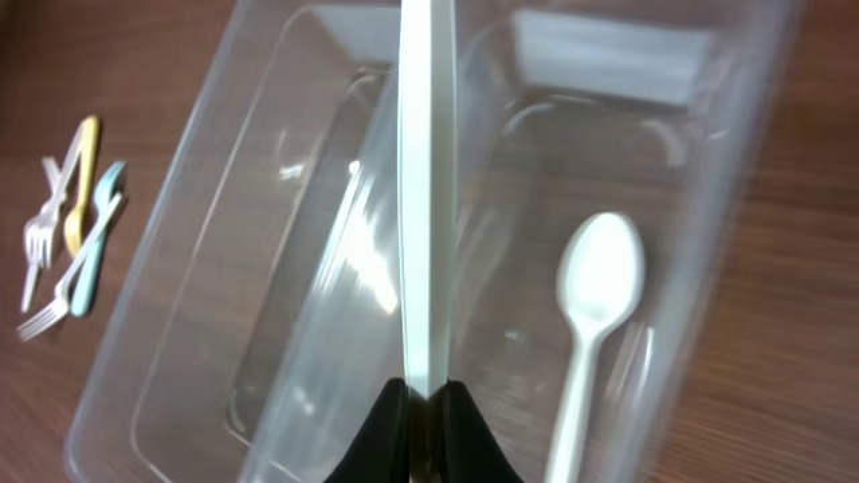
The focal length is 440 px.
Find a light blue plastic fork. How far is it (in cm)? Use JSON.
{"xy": [85, 287], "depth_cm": 41.8}
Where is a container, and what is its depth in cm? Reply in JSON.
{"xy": [612, 87], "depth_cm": 23.4}
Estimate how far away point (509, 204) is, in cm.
26.8
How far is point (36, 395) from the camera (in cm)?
42.1
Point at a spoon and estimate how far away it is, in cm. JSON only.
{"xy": [600, 270], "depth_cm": 22.5}
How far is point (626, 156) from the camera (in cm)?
24.7
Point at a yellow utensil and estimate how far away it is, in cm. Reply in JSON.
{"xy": [73, 228], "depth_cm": 44.2}
